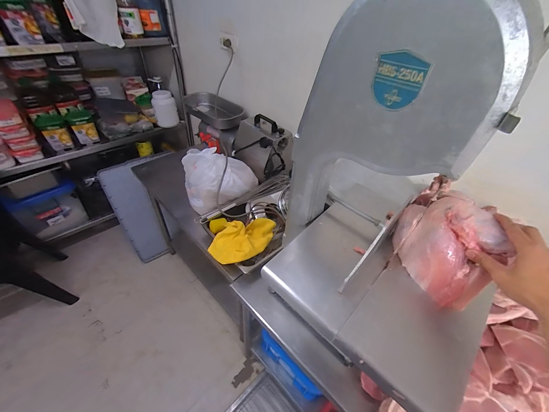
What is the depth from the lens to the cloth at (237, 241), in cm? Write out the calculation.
Edge pixels: (210, 227), (275, 227)
Actual span across the line of sight ~ 24.8 cm
Span in pixels = 275 - 210 = 65 px
Focal length ~ 240 px
Distance from the camera = focal length * actual span / span in pixels = 240 * 24.8 / 65 = 91.6 cm
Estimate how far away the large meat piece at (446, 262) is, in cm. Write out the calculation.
Edge pixels: (410, 204), (488, 283)
Actual span across the line of sight ~ 22.0 cm
Span in pixels = sqrt((488 - 410)**2 + (283 - 204)**2) = 111 px
Distance from the camera = focal length * actual span / span in pixels = 240 * 22.0 / 111 = 47.6 cm
